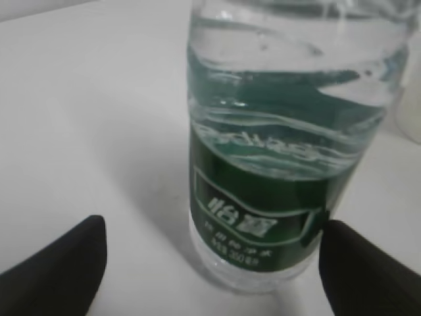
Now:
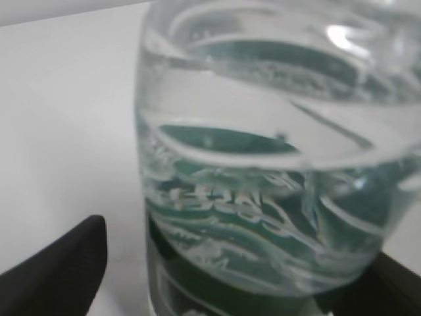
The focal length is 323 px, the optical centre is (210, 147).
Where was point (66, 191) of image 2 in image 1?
[109, 147]
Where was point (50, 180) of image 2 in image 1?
[96, 139]
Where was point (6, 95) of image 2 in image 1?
[51, 73]
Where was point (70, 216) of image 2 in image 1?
[113, 166]
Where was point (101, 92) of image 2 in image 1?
[131, 68]
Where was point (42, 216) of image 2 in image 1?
[92, 165]
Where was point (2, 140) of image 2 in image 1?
[53, 109]
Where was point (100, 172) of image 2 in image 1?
[135, 133]
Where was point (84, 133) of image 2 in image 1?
[119, 103]
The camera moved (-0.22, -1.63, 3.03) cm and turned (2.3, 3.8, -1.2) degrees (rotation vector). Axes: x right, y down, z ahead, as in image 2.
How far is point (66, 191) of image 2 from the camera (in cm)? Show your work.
Match in image 1: (109, 147)
Lens distortion: small
Without the rotation = (109, 147) rotated by (-2.3, -3.8, 1.2) degrees = (85, 158)
Parallax in y = 158 - 191 = -33 px
Pixels from centre = 158 - 147 = 11 px
Depth = (focal length * move down - pixels from centre * move ahead) / parallax = (323 * (-1.63) - 11 * 3.03) / (-33) = (-526.49 - 33.33) / (-33) = -559.82 / (-33) = 17.0 cm
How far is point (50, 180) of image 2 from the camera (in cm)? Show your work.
Match in image 1: (96, 139)
Lens distortion: small
Without the rotation = (96, 139) rotated by (-2.3, -3.8, 1.2) degrees = (71, 149)
Parallax in y = 149 - 180 = -31 px
Pixels from centre = 149 - 147 = 2 px
Depth = (focal length * move down - pixels from centre * move ahead) / parallax = (323 * (-1.63) - 2 * 3.03) / (-31) = (-526.49 - 6.06) / (-31) = -532.55 / (-31) = 17.2 cm
